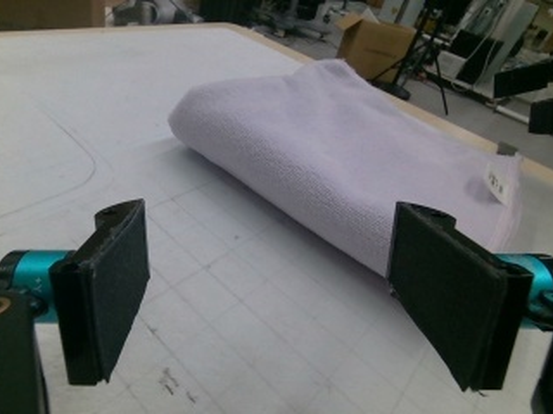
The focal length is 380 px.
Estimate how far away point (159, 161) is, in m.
0.237
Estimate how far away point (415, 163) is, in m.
0.233
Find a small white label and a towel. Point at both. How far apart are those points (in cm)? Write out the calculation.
Small white label: pixel (496, 183), depth ≈ 21.3 cm
Towel: pixel (303, 131), depth ≈ 22.8 cm
Offset across the image ≈ 11.3 cm
Depth offset = 22.8 - 21.3 = 1.5 cm
Distance = sqrt(offset across the image^2 + depth offset^2) = sqrt(11.3^2 + 1.5^2) = 11.4 cm
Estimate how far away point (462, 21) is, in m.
2.812
